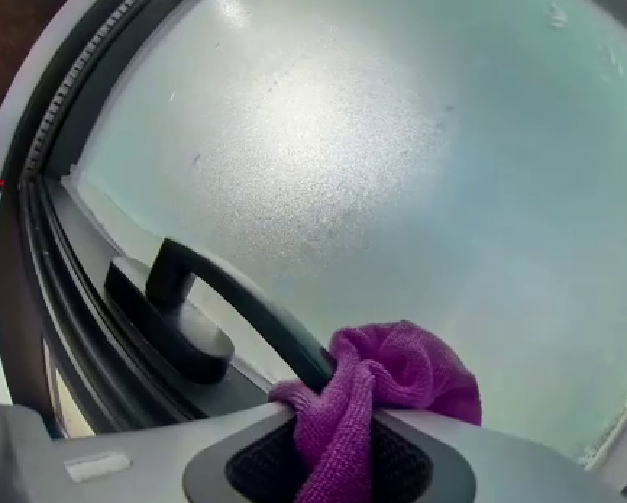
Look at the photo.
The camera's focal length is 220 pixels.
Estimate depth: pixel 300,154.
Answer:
465 millimeters
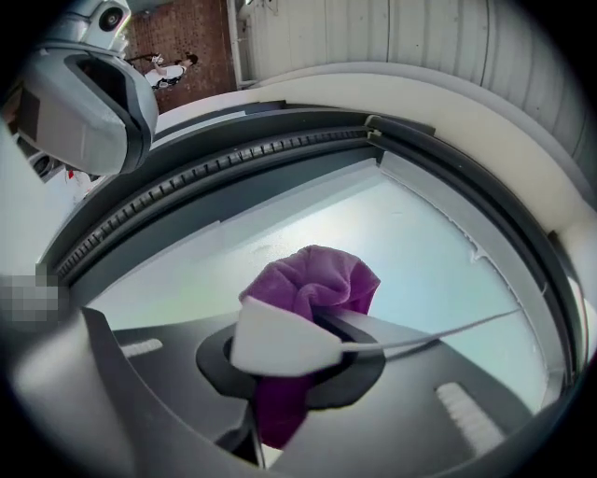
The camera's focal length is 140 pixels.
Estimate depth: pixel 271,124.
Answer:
171 millimeters
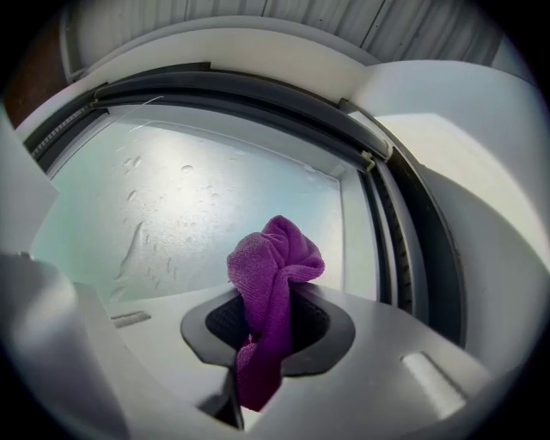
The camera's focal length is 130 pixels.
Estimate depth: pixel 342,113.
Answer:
165 millimeters
